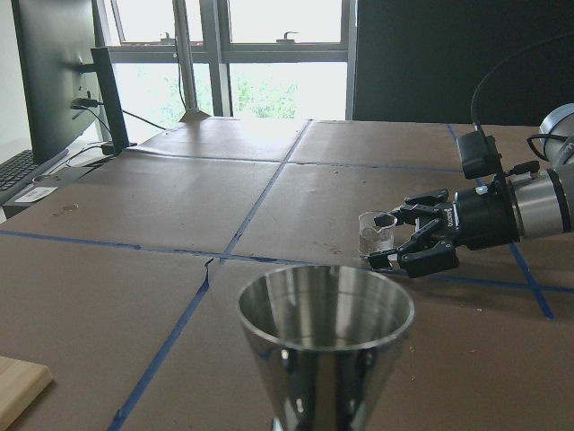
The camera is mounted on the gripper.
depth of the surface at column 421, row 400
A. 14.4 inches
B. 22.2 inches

A

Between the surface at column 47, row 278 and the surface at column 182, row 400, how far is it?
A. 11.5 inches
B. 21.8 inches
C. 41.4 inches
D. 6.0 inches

A

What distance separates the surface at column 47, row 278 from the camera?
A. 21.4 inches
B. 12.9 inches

A

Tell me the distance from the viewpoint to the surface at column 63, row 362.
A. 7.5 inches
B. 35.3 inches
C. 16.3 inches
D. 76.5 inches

C

